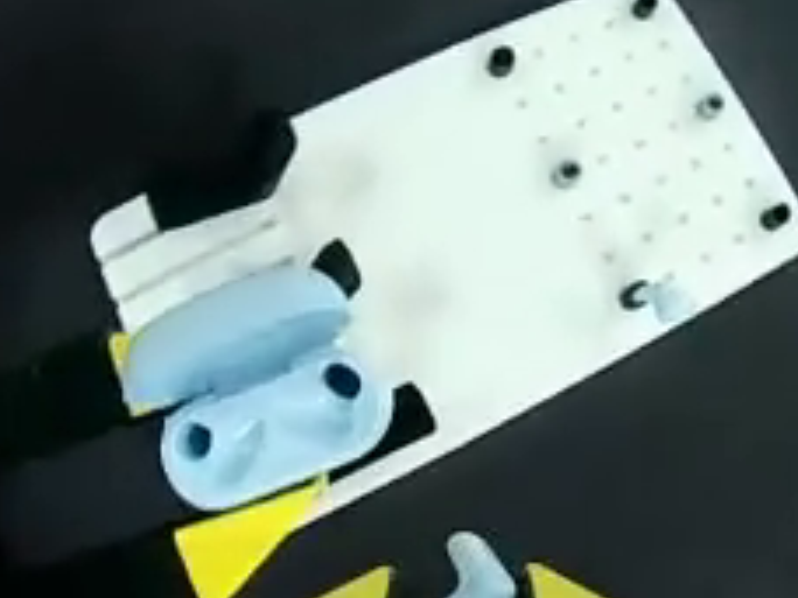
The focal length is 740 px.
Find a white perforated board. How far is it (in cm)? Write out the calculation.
Position in the image: (495, 264)
Edges: (372, 84), (534, 406)
Apparent span = sqrt((534 - 372)^2 + (406 - 84)^2) = 360 px
Physical span: about 15.7 cm
Depth = focal length * physical span / apparent span = 740 * 15.7 / 360 = 32.3 cm
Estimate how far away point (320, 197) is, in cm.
30.7
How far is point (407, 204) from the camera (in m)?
0.310
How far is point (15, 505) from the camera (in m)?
0.279
